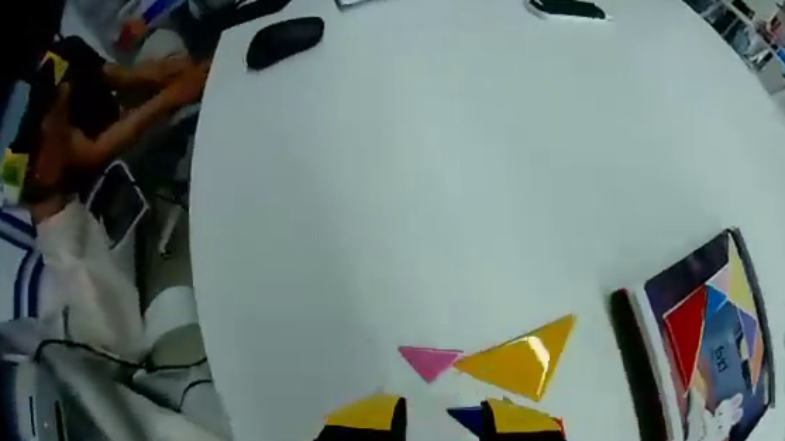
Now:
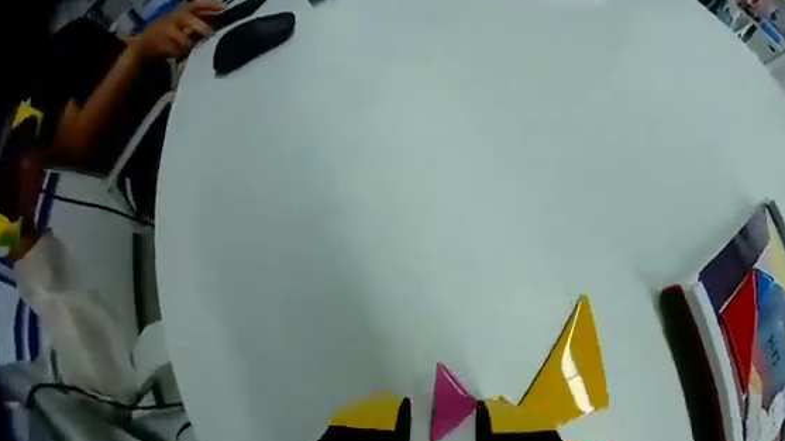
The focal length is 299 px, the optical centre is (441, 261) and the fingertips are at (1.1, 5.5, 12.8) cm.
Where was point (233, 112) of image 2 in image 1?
[264, 107]
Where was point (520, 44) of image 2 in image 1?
[523, 67]
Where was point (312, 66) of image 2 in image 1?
[335, 72]
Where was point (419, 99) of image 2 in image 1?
[429, 114]
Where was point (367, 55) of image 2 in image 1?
[387, 69]
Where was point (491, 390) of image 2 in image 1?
[456, 379]
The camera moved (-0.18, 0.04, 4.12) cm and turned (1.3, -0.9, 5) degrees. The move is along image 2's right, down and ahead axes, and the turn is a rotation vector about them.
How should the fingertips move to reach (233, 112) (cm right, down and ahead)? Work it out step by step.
Same point in image 1: (264, 107)
Lens distortion: too large to triangulate
Depth by eye ~ 17.7 cm
Right of the camera ~ -17.1 cm
Down from the camera ~ -12.3 cm
From the fingertips = (right, down, depth) - fingertips = (-17.1, -12.3, 17.7) - (1.1, 5.5, 12.8) = (-18.2, -17.8, 4.9) cm
Between the fingers? no
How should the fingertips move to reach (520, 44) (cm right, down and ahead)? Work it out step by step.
Same point in image 1: (523, 67)
Lens distortion: too large to triangulate
Depth by eye ~ 18.2 cm
Right of the camera ~ 6.2 cm
Down from the camera ~ -17.0 cm
From the fingertips = (right, down, depth) - fingertips = (6.2, -17.0, 18.2) - (1.1, 5.5, 12.8) = (5.1, -22.5, 5.4) cm
Between the fingers? no
